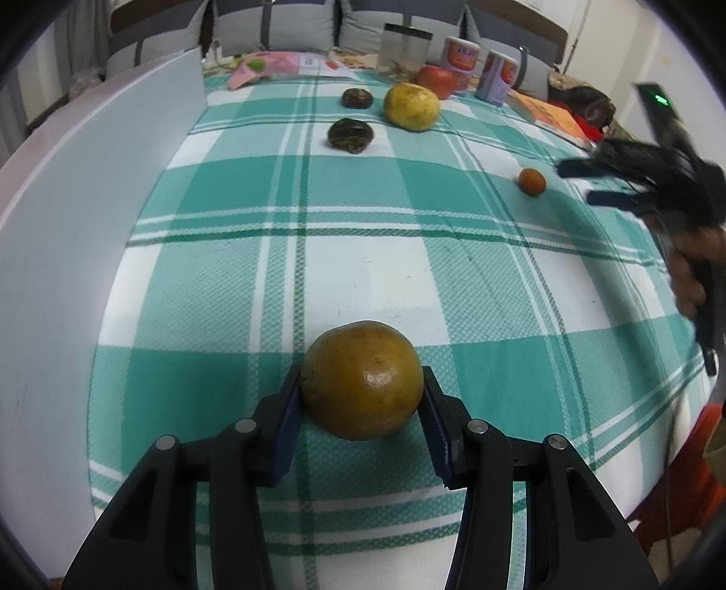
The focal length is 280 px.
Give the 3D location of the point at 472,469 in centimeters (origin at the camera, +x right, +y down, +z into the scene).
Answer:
(3.1, 4.6, 6.2)

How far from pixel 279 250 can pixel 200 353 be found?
3.00 inches

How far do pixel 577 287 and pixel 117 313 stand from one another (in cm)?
33.8

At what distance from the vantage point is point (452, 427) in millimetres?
76

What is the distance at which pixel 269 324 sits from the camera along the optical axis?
13.8 centimetres

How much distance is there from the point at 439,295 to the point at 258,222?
125 millimetres

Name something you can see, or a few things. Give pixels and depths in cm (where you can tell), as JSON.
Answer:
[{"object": "clear container", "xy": [404, 48]}, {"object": "white board", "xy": [91, 204]}, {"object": "red apple", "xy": [437, 81], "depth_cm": 33.0}, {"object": "yellow fruit", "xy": [412, 107], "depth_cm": 23.9}, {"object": "green checked tablecloth", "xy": [363, 227], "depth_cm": 18.0}, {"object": "brownish-yellow round fruit", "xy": [363, 386], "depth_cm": 8.6}]

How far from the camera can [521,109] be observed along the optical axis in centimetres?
41.8

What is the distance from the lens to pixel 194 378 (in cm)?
11.8

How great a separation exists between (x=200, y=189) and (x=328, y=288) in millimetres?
143

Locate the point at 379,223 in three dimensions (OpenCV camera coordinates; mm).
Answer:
(13, -52, 184)

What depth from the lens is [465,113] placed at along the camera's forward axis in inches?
13.46

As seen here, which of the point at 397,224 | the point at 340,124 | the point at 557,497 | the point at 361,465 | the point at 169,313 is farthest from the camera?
the point at 340,124

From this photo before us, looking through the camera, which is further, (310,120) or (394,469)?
(310,120)

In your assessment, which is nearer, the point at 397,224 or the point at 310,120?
the point at 397,224

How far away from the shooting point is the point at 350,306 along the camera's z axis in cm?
14.9

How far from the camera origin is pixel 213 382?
11.9 centimetres

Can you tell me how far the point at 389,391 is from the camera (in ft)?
0.287
